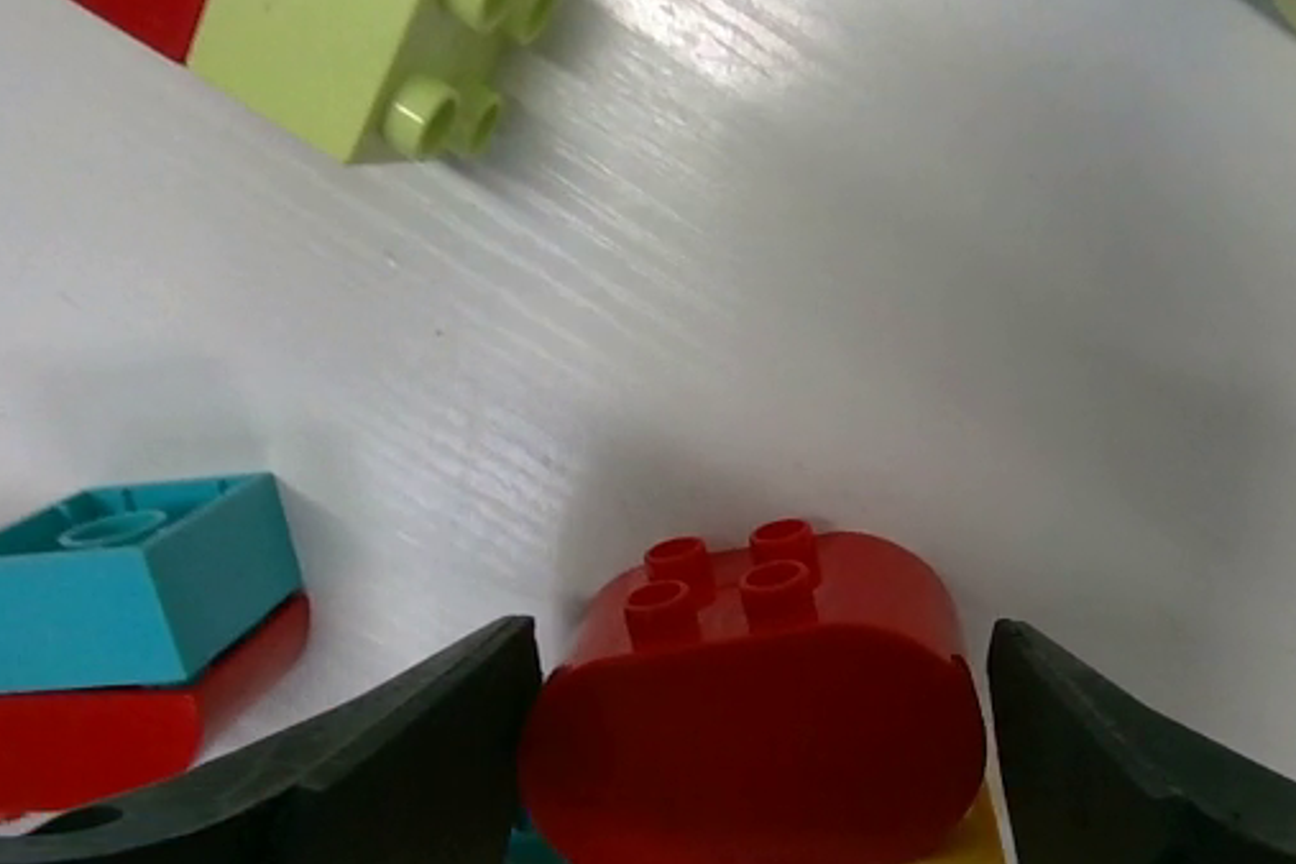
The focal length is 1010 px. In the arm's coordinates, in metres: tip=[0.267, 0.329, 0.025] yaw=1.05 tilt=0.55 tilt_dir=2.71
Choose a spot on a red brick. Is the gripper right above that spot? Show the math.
Red brick: pixel (752, 714)
Where the gripper would land: (760, 643)
Error right in the image ≈ 0.002 m
Error up in the image ≈ 0.005 m (measured parallel to the ground, though from here the point appears below the landing spot)
Image right, in the arm's axes = (cos(yaw), sin(yaw)) = (cos(1.05), sin(1.05)) = (0.498, 0.867)
Image up, in the arm's axes = (-sin(yaw), cos(yaw)) = (-0.867, 0.498)
Move = error right × image right + error up × image up = 0.002 × (0.498, 0.867) + 0.005 × (-0.867, 0.498) = (-0.003, 0.004) m
New position = tip + move = (0.267, 0.329) + (-0.003, 0.004) = (0.264, 0.333) m
Length of the move = √((-0.003)² + 0.004²) = 0.005 m
Lined up (within 0.02 m)? 0.005 < 0.02, so yes
